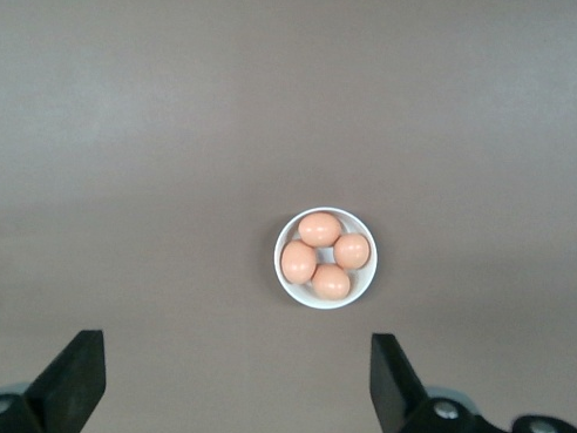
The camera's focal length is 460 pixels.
The width across the egg @ [319, 229] works out to five centimetres.
The 3D distance between the egg @ [319, 229] and the bowl @ [300, 292] comes to eight centimetres.
